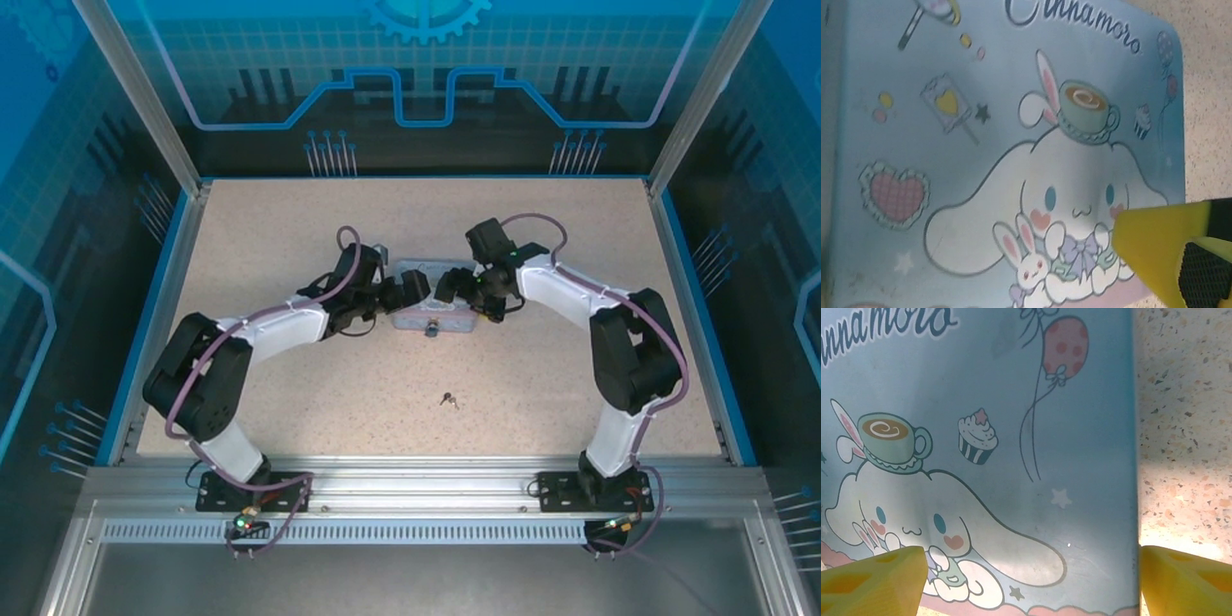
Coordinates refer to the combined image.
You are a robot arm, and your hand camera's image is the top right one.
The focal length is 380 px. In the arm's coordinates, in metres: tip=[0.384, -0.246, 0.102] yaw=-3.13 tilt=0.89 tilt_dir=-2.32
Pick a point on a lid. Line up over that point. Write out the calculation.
Lid: pixel (983, 79)
Where the gripper would land: (954, 245)
Offset right in the picture ≈ 0.009 m
Offset up in the picture ≈ 0.047 m
Picture right, in the arm's axes = (cos(yaw), sin(yaw)) = (cos(-3.13), sin(-3.13)) = (-1.000, -0.012)
Picture up, in the arm's axes = (-sin(yaw), cos(yaw)) = (0.012, -1.000)
Move = offset right × picture right + offset up × picture up = 0.009 × (-1.000, -0.012) + 0.047 × (0.012, -1.000) = (-0.008, -0.047) m
New position = tip + move = (0.384, -0.246) + (-0.008, -0.047) = (0.376, -0.293) m
Distance to move = √((-0.008)² + (-0.047)²) = 0.048 m
Already lined up (within 0.02 m)? 0.048 ≥ 0.02, so no
